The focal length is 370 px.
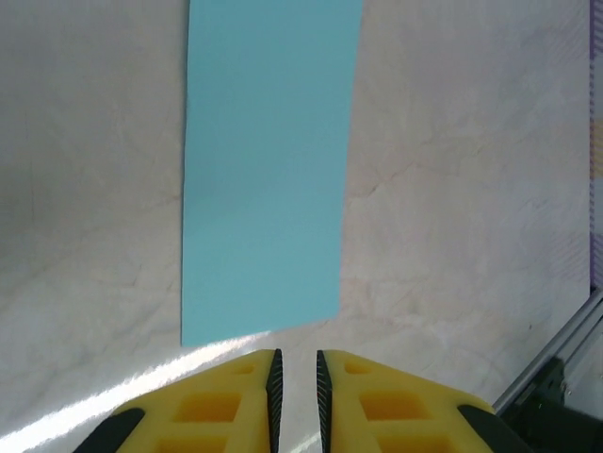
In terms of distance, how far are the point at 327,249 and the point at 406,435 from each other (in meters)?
0.156

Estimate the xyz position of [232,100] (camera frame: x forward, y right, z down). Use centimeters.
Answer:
(17.0, -2.9, -5.9)

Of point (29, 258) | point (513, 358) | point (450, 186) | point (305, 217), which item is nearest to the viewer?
point (29, 258)

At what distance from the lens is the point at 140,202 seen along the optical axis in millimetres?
148

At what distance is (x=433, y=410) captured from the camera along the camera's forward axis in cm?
6.2

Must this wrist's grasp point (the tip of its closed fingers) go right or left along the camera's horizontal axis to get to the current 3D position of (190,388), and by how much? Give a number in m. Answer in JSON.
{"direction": "left", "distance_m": 0.021}

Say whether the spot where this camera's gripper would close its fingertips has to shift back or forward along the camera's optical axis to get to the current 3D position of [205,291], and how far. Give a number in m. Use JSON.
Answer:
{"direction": "forward", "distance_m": 0.075}

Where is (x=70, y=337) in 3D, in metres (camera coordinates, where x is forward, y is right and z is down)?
(0.136, -0.084, 0.041)

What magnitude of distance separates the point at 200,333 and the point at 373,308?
0.119 metres

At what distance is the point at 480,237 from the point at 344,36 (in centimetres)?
21.1

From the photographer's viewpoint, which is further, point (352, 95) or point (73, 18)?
point (352, 95)

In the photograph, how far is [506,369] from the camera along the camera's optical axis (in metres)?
0.373

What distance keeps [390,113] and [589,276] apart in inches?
19.20

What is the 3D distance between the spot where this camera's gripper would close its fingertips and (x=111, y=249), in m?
0.092

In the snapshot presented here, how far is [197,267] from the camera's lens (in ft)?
0.539

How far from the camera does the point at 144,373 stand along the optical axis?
0.153m

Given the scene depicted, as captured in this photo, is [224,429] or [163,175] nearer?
[224,429]

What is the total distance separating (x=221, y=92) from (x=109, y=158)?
5.7 centimetres

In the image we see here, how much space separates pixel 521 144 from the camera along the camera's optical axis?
0.364 metres

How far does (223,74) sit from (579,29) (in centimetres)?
49.9

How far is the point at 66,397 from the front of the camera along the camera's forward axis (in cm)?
13.6

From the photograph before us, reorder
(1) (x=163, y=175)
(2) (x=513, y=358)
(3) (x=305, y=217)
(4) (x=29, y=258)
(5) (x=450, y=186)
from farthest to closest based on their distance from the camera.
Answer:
1. (2) (x=513, y=358)
2. (5) (x=450, y=186)
3. (3) (x=305, y=217)
4. (1) (x=163, y=175)
5. (4) (x=29, y=258)

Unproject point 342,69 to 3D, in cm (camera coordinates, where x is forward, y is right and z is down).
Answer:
(21.1, 2.7, -9.1)

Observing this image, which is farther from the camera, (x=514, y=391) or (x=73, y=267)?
(x=514, y=391)

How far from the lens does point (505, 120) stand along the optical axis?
339 millimetres

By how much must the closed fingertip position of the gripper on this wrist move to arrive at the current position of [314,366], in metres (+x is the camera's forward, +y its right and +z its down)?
(0.119, 0.010, 0.044)

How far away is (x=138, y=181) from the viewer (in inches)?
5.80
